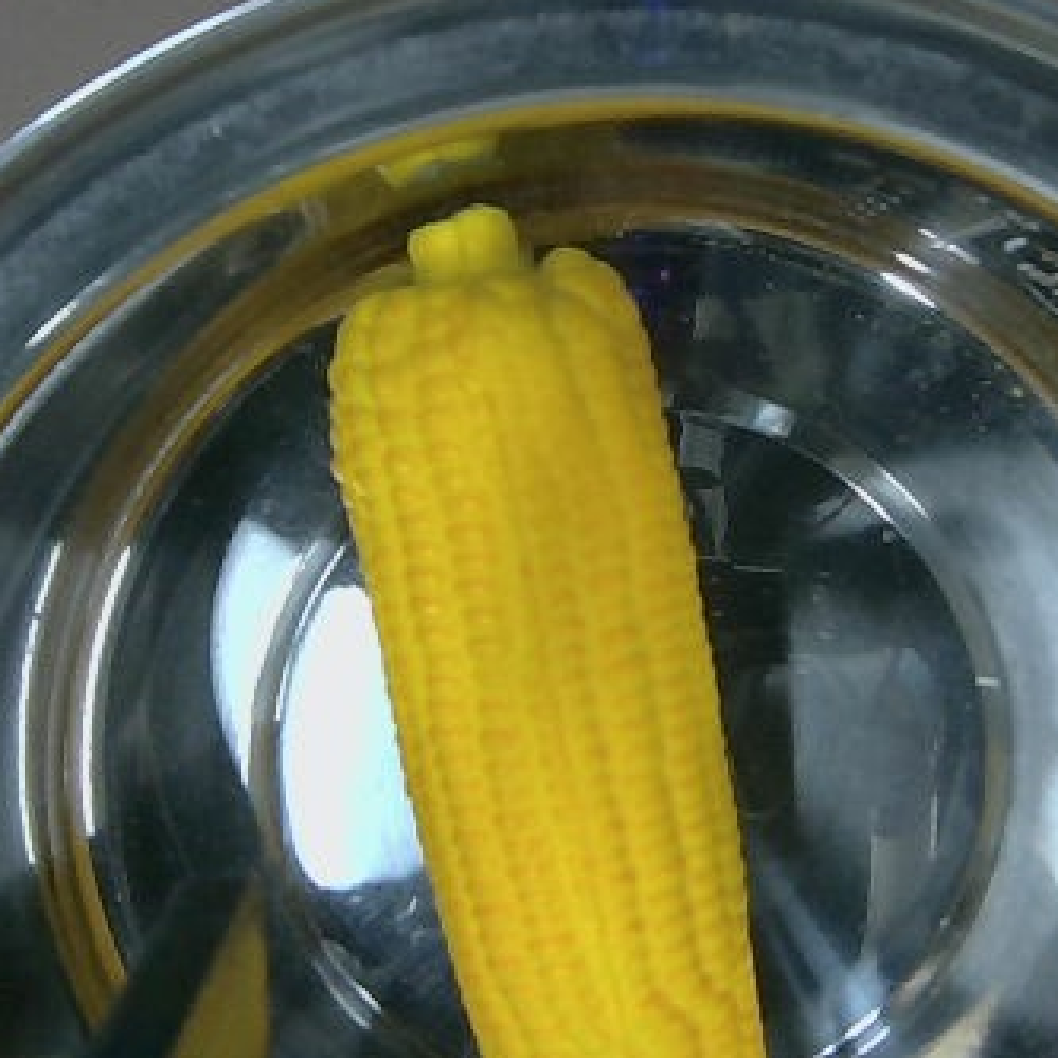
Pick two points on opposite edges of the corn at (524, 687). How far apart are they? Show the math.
Physical size ≈ 4.5 cm
Opposite edges: (394, 716), (708, 647)
Size in the image = sqrt((708 - 394)^2 + (716 - 647)^2) = 321 px
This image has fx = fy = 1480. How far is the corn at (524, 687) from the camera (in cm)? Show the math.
Depth = focal length * physical size / size in the image = 1480 * 4.5 / 321 = 20.7 cm
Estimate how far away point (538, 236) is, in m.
0.214
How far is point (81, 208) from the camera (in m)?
0.171
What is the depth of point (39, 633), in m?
0.227
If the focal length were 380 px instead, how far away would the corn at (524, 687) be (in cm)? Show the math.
Depth = focal length * physical size / size in the image = 380 * 4.5 / 321 = 5.3 cm
